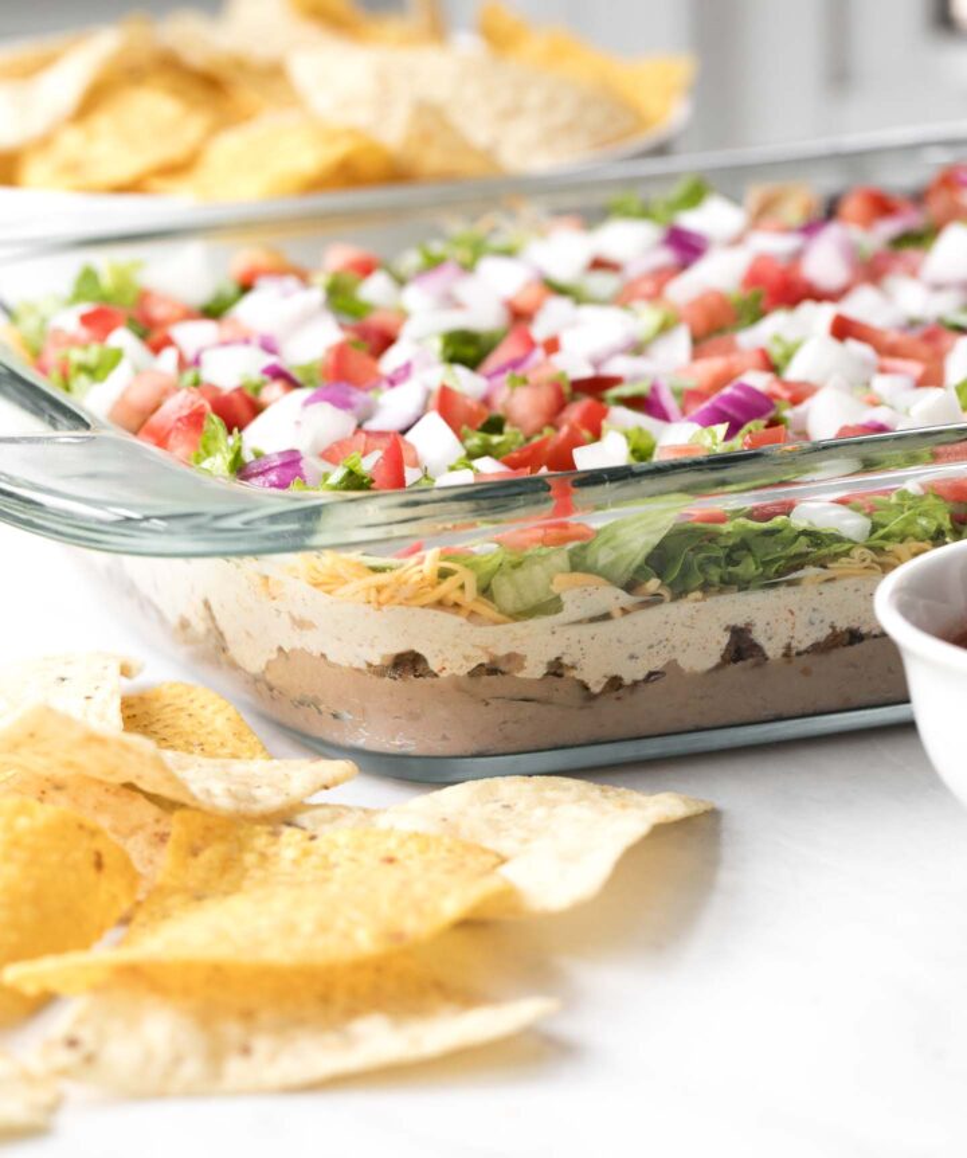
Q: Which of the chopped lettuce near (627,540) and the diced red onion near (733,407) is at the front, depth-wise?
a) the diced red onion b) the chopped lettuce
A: b)
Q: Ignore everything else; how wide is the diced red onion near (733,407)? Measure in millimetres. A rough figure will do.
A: 8 mm
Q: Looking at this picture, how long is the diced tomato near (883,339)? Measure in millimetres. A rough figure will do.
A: 21 mm
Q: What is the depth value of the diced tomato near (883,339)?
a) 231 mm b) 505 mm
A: b)
